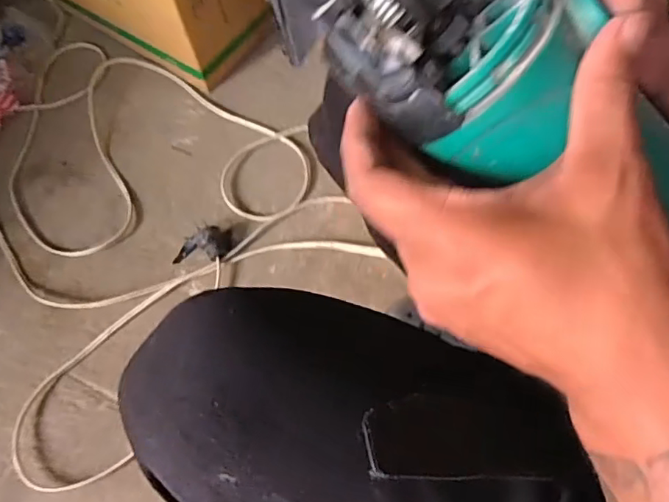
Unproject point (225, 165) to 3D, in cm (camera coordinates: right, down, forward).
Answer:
(-15.8, -12.4, 81.2)

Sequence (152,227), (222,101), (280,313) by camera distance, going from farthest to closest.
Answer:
(222,101) > (152,227) > (280,313)

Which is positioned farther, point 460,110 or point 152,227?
point 152,227

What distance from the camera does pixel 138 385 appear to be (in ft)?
0.864

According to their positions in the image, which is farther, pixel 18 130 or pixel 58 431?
pixel 18 130

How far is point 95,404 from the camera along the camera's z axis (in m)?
0.674

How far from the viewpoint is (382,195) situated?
0.205m

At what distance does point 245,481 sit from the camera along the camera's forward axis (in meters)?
0.241

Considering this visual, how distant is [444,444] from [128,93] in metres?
0.785

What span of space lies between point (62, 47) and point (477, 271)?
916 millimetres

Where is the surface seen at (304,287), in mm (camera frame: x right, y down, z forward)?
(-41, 49, 757)

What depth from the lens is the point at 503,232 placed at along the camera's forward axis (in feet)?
0.602

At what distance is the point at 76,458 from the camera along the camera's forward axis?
646 millimetres

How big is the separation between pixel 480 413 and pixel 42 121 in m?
0.817

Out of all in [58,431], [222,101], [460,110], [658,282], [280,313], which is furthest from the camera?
[222,101]

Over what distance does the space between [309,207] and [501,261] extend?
1.987 ft

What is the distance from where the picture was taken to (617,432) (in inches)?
7.43

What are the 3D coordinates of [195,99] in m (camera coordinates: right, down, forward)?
(-0.213, -0.232, 0.857)

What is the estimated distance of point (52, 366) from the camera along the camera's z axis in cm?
69.6

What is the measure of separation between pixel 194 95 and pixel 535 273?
30.48 inches

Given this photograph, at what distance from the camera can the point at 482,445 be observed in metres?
0.250

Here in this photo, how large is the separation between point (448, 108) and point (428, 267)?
2.37 inches

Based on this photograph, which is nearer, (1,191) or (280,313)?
(280,313)
